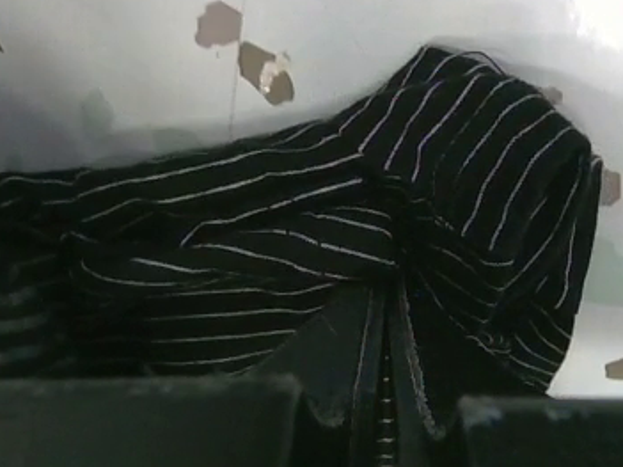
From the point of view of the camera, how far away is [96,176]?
0.498 ft

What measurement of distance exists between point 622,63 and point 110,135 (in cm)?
10.3

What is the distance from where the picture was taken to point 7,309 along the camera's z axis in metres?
0.13

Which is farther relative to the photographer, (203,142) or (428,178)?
(203,142)

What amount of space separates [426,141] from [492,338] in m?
0.04

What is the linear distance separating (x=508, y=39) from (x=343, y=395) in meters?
0.07

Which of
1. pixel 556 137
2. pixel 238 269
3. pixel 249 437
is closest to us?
pixel 249 437

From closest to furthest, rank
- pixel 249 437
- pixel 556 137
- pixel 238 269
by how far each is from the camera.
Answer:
pixel 249 437, pixel 556 137, pixel 238 269

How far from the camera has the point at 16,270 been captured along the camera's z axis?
0.14 m

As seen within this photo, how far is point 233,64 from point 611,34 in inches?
2.77

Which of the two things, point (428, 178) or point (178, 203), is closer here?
point (428, 178)

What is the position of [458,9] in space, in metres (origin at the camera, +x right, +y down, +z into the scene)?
(0.026, -0.040, 0.120)

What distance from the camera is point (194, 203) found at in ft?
0.47

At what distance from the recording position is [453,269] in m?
0.13

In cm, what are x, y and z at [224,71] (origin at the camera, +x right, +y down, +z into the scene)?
(-1.7, -3.1, 13.6)

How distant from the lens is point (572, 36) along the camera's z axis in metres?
0.12

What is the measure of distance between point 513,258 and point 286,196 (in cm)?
4.5

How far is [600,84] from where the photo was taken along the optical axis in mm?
122

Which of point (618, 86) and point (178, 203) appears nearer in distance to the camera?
point (618, 86)

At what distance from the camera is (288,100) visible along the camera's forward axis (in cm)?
13.7

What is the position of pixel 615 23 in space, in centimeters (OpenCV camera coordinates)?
(5.3, -3.7, 11.5)

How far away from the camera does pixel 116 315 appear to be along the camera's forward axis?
0.15 metres
